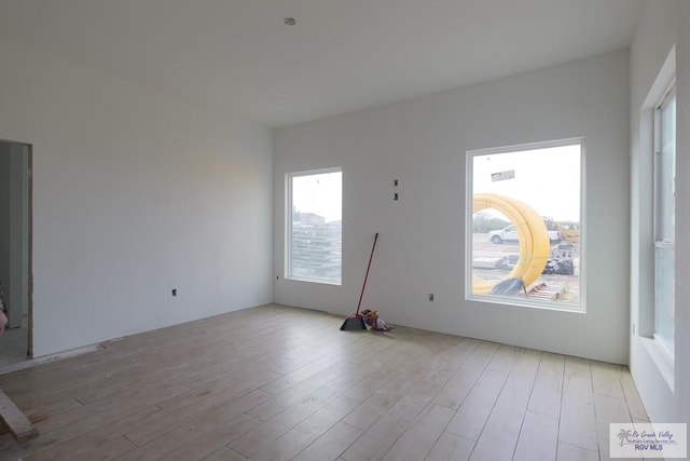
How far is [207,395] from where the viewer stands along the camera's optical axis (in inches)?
108

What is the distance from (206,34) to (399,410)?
3506 mm

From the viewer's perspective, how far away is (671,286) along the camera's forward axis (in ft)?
7.55

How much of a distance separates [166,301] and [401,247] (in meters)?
3.19

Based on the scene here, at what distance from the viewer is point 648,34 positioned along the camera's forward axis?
2.50m

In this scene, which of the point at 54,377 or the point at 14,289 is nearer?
the point at 54,377

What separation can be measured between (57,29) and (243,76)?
5.38 feet

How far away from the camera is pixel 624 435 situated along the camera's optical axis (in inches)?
87.4

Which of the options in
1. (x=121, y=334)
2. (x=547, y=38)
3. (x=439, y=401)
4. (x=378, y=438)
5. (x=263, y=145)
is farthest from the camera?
(x=263, y=145)

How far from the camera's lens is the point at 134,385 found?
9.52 feet

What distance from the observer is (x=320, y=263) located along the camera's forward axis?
568 centimetres

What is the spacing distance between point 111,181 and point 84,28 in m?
1.62

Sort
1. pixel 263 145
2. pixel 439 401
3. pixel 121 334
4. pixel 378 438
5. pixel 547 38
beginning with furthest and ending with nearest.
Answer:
pixel 263 145 > pixel 121 334 > pixel 547 38 > pixel 439 401 > pixel 378 438

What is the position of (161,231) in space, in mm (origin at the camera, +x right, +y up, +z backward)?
(-2393, -14, -4559)

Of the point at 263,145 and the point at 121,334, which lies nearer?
the point at 121,334

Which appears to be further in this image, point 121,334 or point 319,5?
point 121,334

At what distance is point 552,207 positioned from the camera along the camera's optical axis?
375cm

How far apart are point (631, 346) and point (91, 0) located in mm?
5349

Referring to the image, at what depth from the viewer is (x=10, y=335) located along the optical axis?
4.25 metres

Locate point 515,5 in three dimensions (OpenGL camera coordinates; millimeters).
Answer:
(1326, 1740, -2717)

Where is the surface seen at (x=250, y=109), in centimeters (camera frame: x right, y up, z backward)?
(-138, 176, -512)

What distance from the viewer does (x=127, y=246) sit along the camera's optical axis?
4.22m

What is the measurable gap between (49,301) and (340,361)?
3.04m
